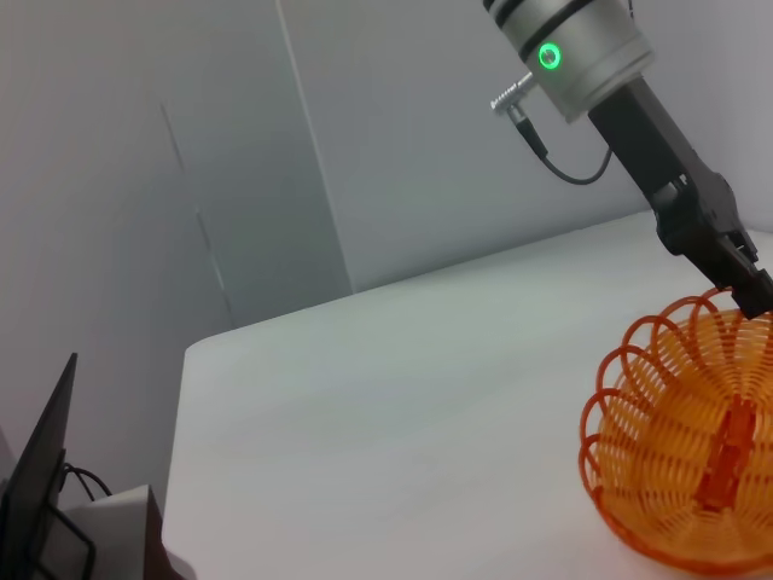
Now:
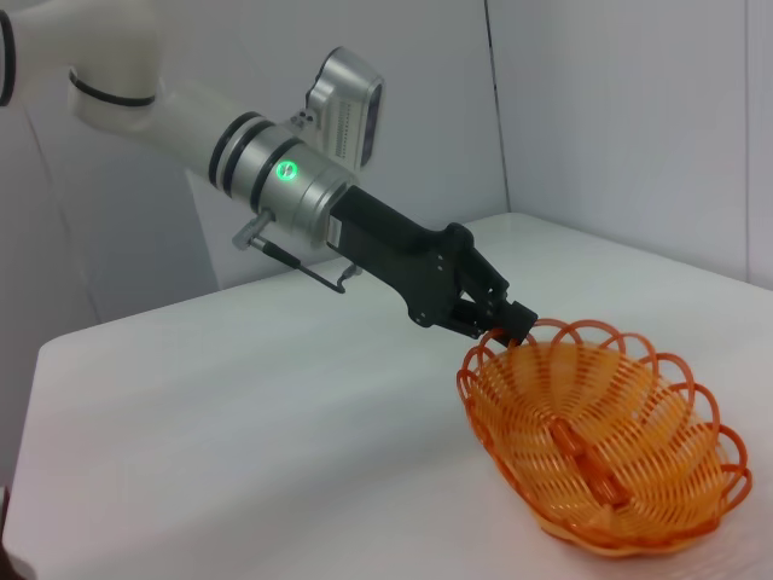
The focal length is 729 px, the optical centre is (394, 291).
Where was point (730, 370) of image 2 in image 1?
out of view
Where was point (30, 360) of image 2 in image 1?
[173, 363]
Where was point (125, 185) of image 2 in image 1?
[259, 193]
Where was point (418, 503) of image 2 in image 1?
[593, 520]
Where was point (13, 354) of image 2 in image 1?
[158, 357]
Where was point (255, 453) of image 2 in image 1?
[407, 459]
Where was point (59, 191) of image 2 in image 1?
[200, 200]
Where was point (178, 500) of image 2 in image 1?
[332, 505]
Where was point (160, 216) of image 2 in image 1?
[292, 222]
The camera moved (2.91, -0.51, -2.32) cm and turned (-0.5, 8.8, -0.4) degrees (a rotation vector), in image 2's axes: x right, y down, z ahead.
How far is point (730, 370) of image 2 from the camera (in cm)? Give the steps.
Match in image 1: out of view, so can't triangulate
Depth by eye ≈ 49.4 cm
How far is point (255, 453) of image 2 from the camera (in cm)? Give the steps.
Match in image 1: (407, 459)
Lens distortion: small
Corrected for the turn = (407, 459) rotated by (0.5, -8.8, 0.4) degrees = (293, 454)
Disparity in x = 293 - 255 = 38 px
Pixels from centre = 293 - 394 = -101 px
Depth = (focal length × move right - pixels from centre × move ahead) / disparity = (729 × 2.91 - (-101) × (-2.32)) / 38 = (2121.39 - 234.32) / 38 = 1887.07 / 38 = 49.7 cm
